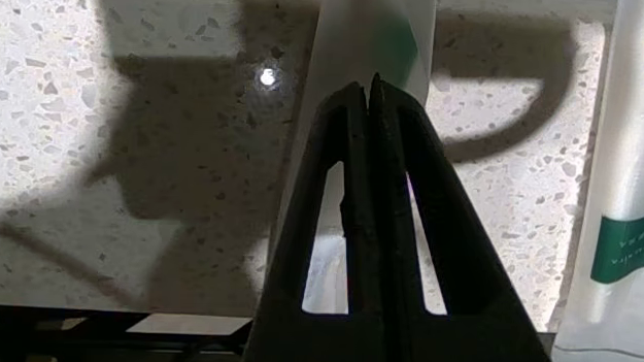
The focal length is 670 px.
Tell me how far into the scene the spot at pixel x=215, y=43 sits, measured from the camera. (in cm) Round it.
around 16 cm

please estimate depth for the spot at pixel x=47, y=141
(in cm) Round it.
around 18 cm

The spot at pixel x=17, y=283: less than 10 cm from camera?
no

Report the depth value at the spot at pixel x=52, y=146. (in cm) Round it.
around 18 cm

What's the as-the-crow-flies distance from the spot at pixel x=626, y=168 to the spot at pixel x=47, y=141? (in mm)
around 154 mm

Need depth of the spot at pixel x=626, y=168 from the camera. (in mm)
around 177 mm

